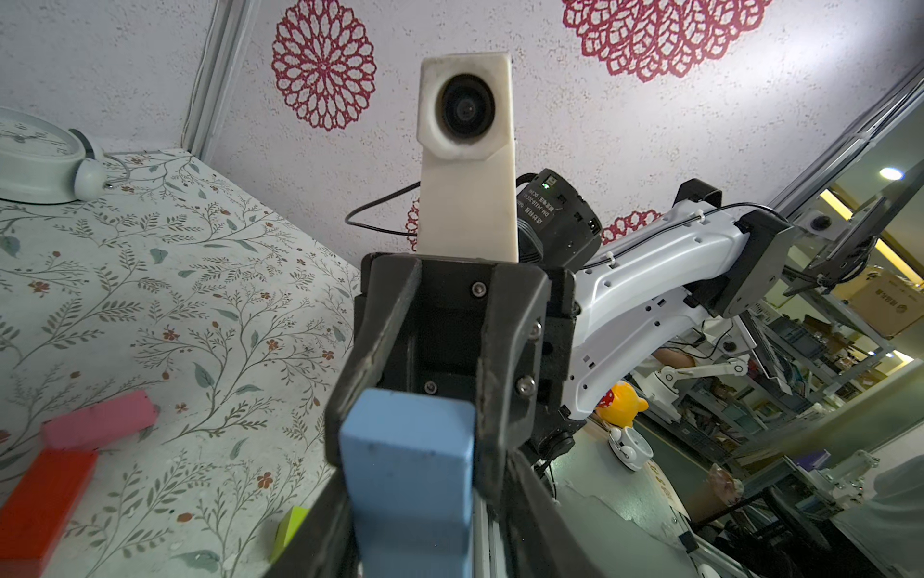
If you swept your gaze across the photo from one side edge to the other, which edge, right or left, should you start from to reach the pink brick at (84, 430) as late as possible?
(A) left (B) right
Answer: B
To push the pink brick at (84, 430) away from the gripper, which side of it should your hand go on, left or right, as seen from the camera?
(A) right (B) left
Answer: A
